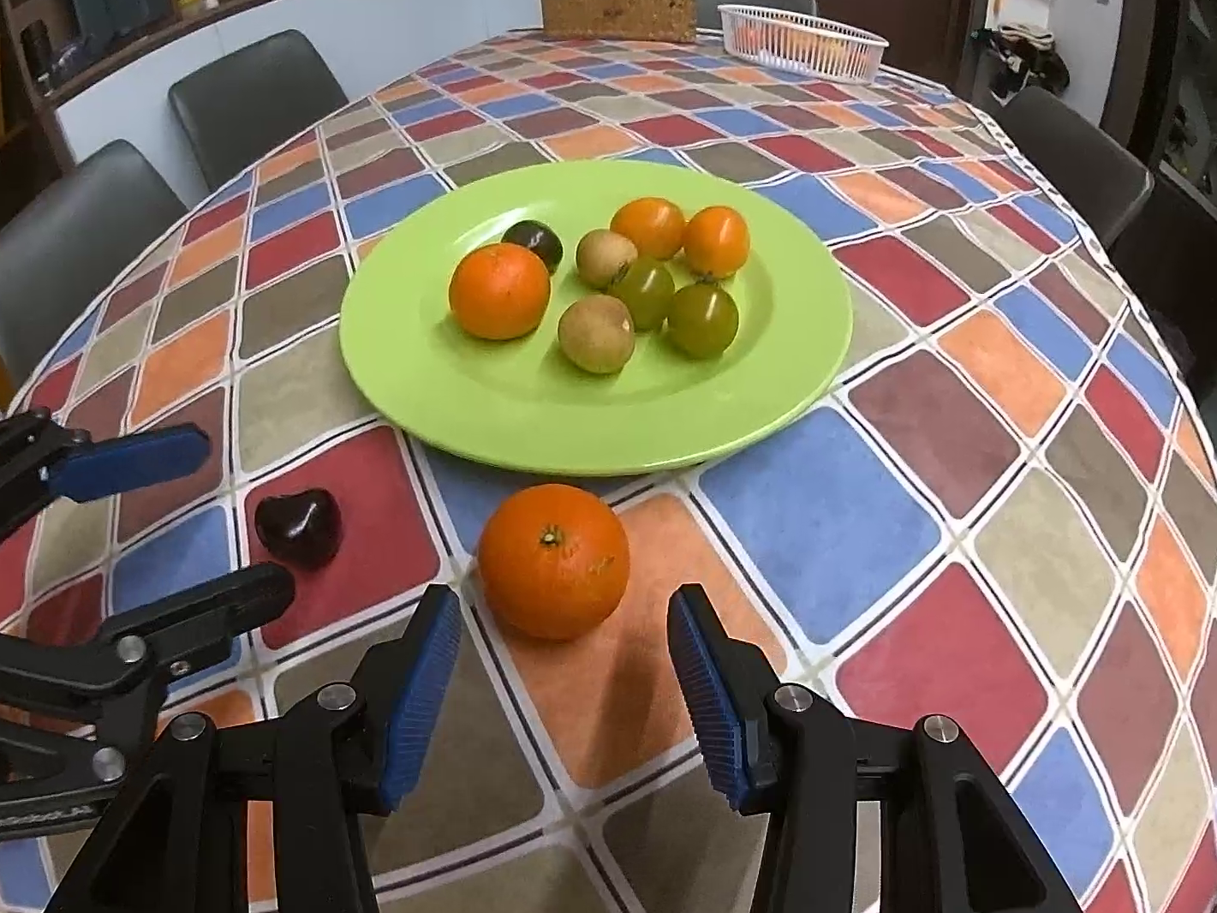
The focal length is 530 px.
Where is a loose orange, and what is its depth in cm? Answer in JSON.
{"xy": [554, 563], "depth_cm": 12.2}
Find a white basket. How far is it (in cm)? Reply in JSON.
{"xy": [805, 40], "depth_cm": 49.1}
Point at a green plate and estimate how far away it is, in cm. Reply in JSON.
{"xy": [471, 396], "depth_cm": 17.9}
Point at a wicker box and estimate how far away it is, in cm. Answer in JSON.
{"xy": [618, 12], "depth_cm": 61.6}
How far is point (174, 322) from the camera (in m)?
0.264
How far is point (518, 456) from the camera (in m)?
0.155
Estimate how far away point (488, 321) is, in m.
0.191
